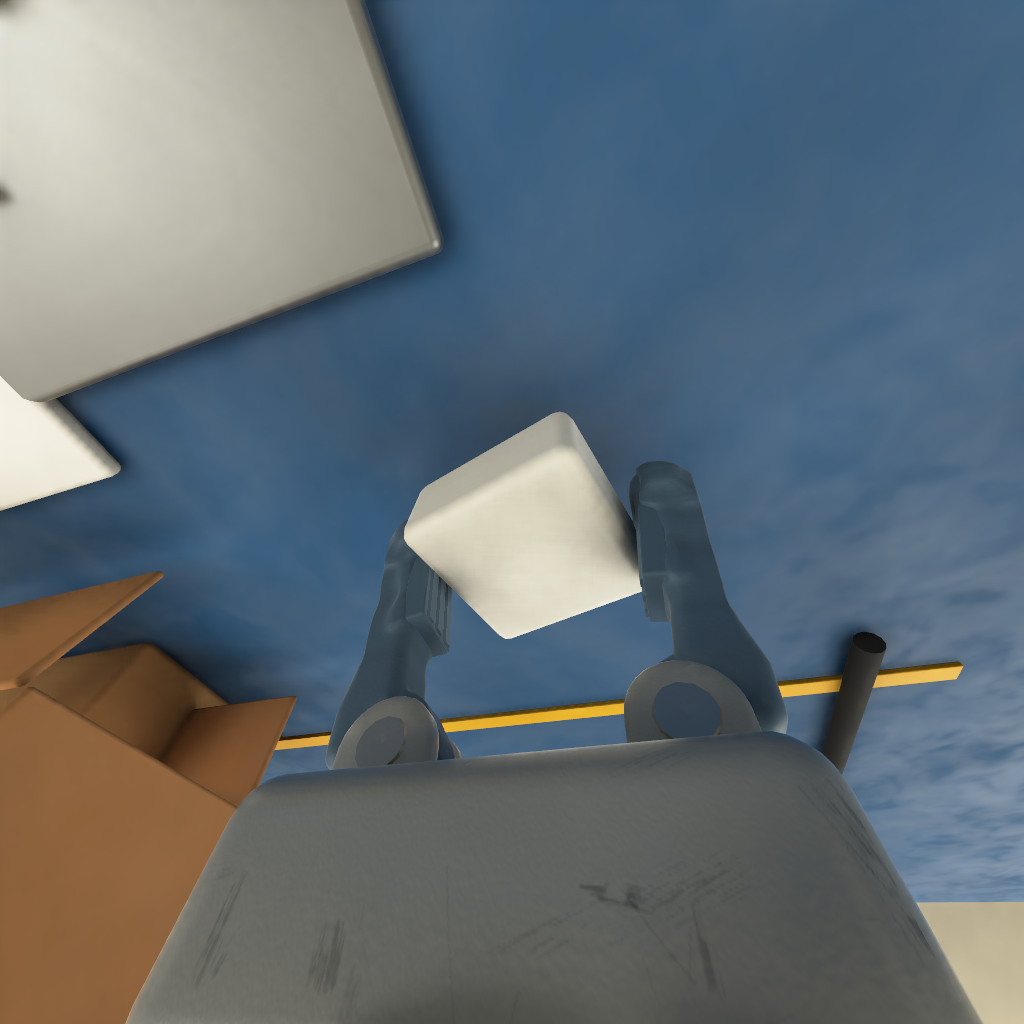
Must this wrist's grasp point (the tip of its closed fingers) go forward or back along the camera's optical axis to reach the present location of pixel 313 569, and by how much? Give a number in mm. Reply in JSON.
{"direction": "forward", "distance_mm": 63}

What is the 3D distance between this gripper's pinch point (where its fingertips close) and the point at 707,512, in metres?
0.077

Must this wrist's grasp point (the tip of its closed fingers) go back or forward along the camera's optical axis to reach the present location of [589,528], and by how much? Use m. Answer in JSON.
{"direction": "back", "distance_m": 0.028}

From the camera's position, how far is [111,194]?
10.1 centimetres

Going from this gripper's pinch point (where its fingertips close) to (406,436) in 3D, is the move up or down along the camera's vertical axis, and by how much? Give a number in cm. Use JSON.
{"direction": "up", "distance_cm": 3.0}

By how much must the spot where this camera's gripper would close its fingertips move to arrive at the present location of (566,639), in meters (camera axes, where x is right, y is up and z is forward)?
(0.021, -0.063, 0.083)

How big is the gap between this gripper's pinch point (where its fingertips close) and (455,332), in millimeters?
63

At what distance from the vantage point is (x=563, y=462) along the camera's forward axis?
0.085 metres

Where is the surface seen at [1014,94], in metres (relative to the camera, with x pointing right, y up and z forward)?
(0.111, 0.093, 0.089)

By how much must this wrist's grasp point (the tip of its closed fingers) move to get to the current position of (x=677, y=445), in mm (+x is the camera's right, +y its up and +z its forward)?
(51, 26, 18)

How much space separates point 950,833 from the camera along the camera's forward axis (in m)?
0.321

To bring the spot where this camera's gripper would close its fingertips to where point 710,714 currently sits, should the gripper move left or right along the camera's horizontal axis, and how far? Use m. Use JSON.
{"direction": "right", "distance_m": 0.021}

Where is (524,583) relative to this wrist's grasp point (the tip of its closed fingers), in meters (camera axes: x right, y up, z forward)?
(-0.004, -0.016, -0.016)

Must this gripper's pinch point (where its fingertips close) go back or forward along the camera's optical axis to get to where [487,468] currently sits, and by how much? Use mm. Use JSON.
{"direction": "back", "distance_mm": 24}

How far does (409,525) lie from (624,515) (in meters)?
0.057

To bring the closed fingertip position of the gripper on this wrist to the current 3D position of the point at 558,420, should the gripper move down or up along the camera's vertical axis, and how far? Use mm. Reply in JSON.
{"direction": "up", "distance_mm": 25}

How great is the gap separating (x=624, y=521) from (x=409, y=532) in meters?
0.055

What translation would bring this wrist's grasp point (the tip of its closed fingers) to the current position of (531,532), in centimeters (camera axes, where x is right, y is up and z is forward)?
(-0.3, -0.2, -2.7)

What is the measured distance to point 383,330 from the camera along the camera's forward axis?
12.4 cm

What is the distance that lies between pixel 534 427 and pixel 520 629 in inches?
2.31
